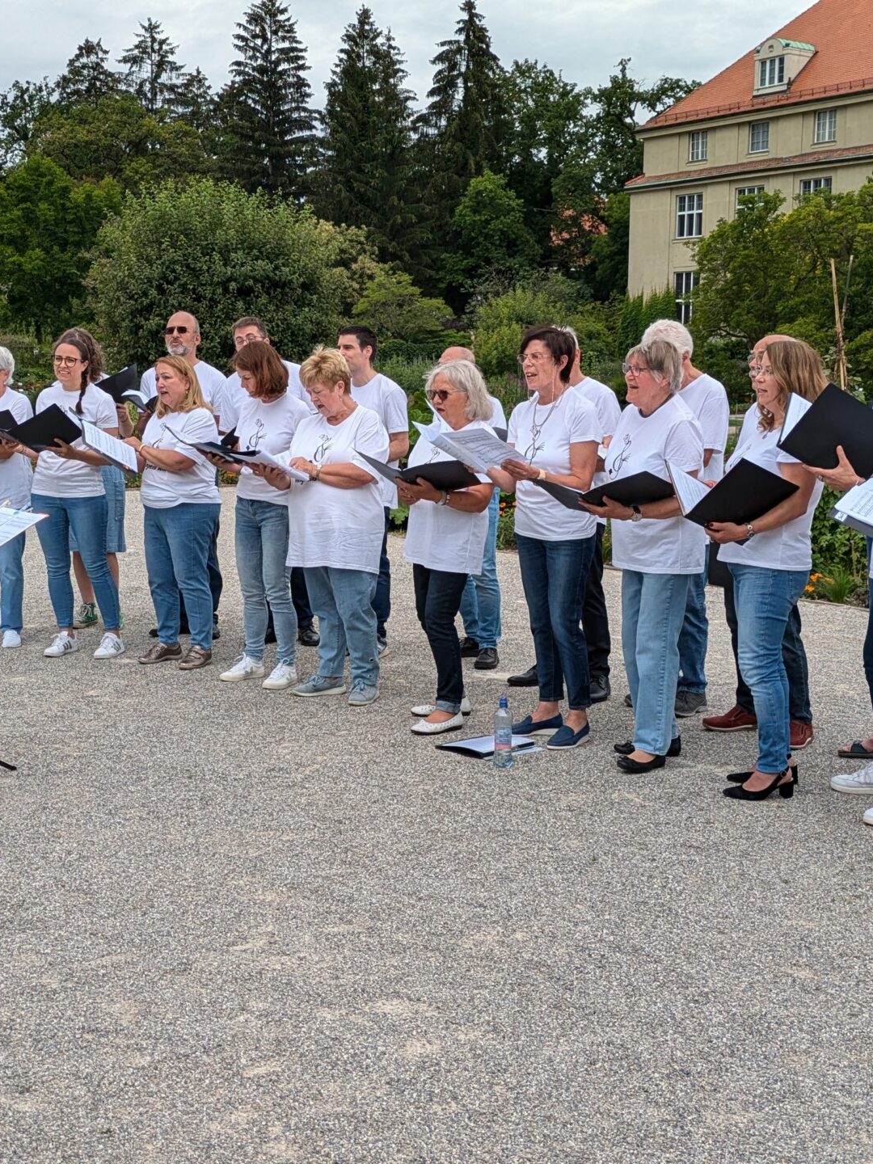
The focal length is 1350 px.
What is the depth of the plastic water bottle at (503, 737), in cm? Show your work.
Edge pixels: (505, 696), (502, 768)
Actual size ≈ 33.1 cm
Size in the image = sqrt((505 - 502)^2 + (768 - 696)^2) = 72 px
Depth = focal length * actual size / size in the image = 1350 * 33.1 / 72 = 620.6 cm
